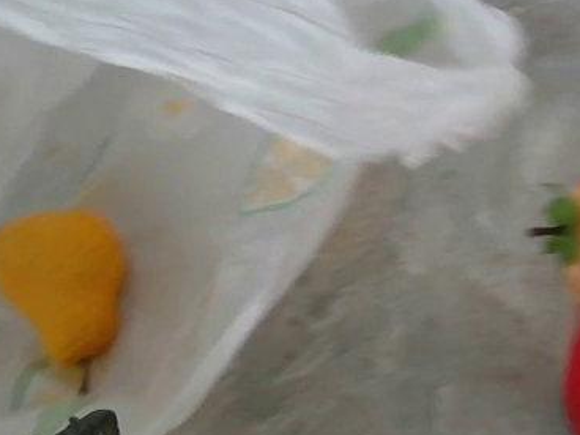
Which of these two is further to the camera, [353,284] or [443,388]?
[353,284]

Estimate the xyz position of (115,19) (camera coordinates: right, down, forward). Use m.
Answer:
(-0.049, -0.056, 0.181)

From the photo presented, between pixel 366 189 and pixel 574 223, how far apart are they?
132 mm

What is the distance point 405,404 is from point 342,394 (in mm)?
30

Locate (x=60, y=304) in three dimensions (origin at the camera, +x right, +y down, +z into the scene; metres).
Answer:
(-0.110, 0.043, 0.314)

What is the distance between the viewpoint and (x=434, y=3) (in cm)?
19.6

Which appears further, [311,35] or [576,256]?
[576,256]

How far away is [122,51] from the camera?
0.18 meters

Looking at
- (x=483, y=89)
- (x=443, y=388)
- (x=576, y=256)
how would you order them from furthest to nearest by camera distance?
(x=443, y=388)
(x=576, y=256)
(x=483, y=89)

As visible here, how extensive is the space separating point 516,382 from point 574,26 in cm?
21.1

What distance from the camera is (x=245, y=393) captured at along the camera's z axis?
0.30m

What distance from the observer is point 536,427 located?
0.24 meters

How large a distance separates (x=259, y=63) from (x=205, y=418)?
0.20 meters

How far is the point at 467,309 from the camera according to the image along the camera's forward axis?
27.7cm

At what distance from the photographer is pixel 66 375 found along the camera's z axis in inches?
13.33

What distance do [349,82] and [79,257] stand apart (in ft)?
0.66

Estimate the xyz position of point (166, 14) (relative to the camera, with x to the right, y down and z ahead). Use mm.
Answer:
(-35, -58, 180)

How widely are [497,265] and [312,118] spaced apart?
0.16 m

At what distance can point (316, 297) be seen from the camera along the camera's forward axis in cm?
31.5

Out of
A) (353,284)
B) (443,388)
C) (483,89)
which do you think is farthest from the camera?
(353,284)

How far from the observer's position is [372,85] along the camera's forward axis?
16.4 centimetres

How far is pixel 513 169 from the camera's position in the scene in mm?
305

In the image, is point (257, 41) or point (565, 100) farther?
point (565, 100)
